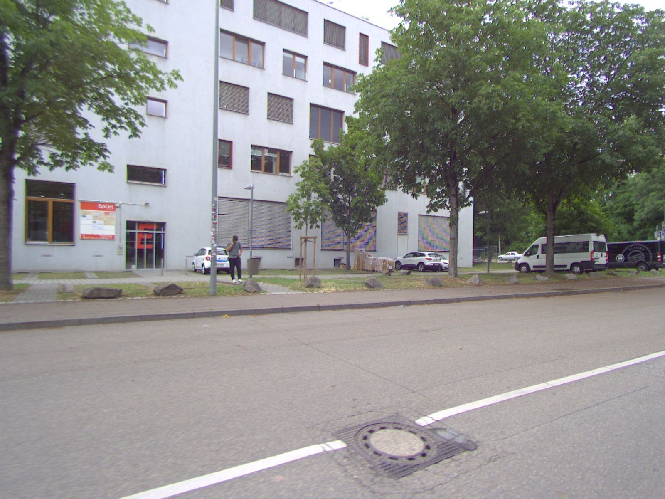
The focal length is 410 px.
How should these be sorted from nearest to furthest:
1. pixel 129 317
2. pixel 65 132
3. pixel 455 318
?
pixel 129 317 → pixel 455 318 → pixel 65 132

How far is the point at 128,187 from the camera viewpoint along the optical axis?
25.3 m

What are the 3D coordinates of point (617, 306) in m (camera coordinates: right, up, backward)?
(8.11, -1.56, -11.59)

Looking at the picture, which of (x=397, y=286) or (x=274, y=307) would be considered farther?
(x=397, y=286)

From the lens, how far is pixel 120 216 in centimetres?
2509

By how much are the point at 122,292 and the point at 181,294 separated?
1.38m

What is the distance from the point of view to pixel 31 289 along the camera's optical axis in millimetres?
10180

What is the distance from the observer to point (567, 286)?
16.7m

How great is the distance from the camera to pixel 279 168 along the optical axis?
118ft

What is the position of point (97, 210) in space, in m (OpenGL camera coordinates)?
(-13.98, 2.21, -24.35)

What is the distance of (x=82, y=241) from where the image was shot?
24.0 m

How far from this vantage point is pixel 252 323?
7751mm

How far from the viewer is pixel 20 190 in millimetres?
22430

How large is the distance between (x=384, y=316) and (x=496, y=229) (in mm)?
42944

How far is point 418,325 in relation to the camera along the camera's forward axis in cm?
797

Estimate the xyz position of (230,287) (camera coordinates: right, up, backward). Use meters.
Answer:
(-3.01, -1.09, -12.12)

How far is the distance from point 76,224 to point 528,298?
2392 cm

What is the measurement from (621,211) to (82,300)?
69798mm

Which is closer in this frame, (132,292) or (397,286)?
(132,292)

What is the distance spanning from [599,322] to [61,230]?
85.8 ft

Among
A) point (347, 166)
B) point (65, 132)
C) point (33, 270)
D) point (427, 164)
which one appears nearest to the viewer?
point (65, 132)

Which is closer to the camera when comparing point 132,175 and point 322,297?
point 322,297

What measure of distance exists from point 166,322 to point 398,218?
104ft
